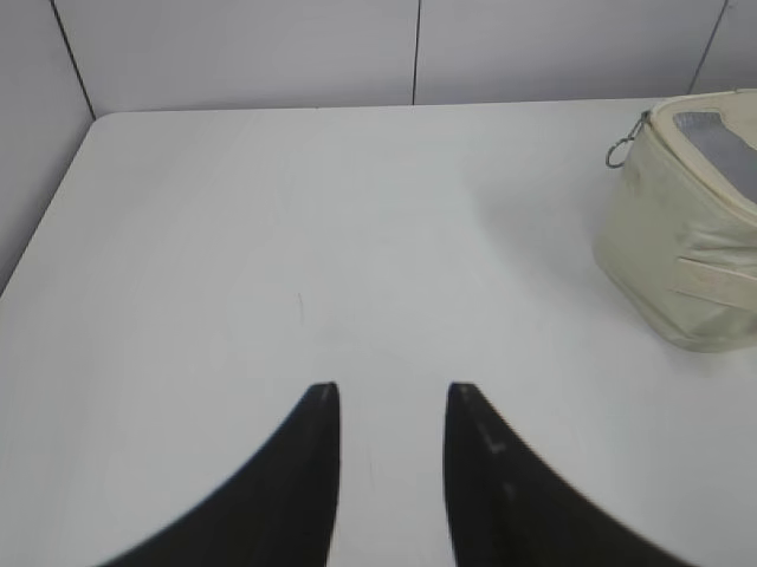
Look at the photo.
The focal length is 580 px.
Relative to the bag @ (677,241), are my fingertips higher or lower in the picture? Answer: lower
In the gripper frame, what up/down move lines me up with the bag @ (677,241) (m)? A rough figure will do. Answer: down: 0.06 m
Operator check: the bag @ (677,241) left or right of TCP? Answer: right
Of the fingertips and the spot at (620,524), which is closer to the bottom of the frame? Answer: the spot at (620,524)
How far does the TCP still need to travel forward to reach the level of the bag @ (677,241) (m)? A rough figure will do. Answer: 0.29 m
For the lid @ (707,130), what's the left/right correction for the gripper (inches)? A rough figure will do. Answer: right: 9 in
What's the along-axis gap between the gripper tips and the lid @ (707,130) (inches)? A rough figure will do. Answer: 13 in
